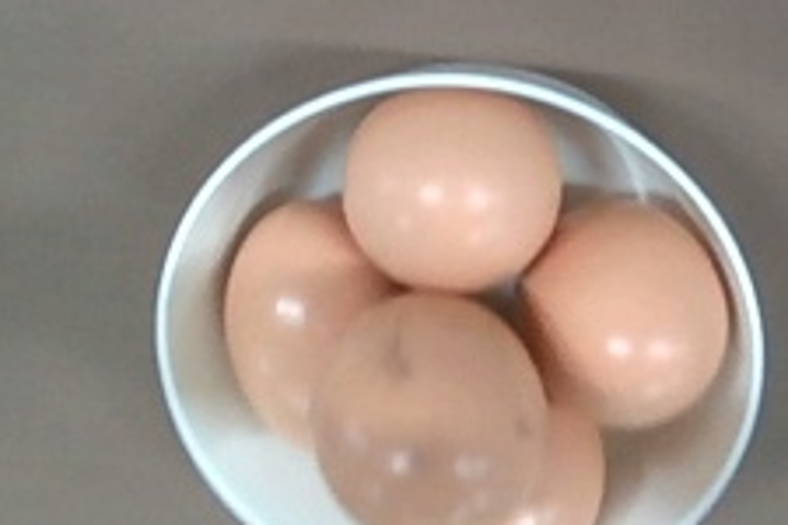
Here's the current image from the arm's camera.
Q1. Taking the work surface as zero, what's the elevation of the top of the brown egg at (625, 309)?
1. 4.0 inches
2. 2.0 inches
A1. 2

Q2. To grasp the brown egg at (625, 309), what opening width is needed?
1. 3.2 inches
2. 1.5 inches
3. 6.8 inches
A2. 2

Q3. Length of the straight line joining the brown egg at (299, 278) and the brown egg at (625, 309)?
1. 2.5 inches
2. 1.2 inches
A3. 1

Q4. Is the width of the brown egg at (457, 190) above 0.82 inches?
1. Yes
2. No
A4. 1

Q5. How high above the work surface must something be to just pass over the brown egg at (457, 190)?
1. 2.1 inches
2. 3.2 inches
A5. 1

